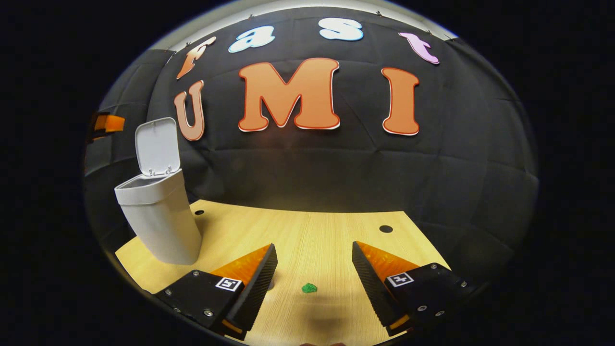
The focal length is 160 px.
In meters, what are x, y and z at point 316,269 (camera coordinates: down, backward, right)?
(0.271, -0.328, 0.023)

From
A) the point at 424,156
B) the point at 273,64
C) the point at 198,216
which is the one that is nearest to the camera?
the point at 273,64

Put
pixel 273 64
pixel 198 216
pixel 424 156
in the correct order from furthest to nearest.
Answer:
1. pixel 198 216
2. pixel 424 156
3. pixel 273 64

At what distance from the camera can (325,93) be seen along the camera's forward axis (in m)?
0.432

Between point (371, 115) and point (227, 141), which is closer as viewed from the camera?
point (371, 115)

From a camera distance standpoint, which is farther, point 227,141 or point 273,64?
point 227,141

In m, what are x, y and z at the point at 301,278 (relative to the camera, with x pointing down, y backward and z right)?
(0.281, -0.295, -0.015)

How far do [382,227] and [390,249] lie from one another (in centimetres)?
12.9

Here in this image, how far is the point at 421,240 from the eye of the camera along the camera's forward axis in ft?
1.247

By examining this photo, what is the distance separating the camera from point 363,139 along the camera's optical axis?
48.5 cm

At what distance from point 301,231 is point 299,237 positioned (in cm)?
3.4

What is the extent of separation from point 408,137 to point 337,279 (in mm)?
562

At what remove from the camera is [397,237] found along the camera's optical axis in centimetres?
42.7

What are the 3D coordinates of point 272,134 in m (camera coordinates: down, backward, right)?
(-0.171, -0.514, -0.128)

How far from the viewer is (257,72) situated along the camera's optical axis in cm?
41.8

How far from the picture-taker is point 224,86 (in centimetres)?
45.2

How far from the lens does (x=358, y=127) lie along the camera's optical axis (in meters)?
0.470

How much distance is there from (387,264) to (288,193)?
54.3 centimetres

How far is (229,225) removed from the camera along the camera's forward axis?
0.514m

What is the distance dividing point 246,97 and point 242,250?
592mm

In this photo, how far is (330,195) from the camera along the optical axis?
595 mm

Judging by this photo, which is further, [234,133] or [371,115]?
[234,133]

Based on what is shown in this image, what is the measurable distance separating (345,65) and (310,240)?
0.687 meters
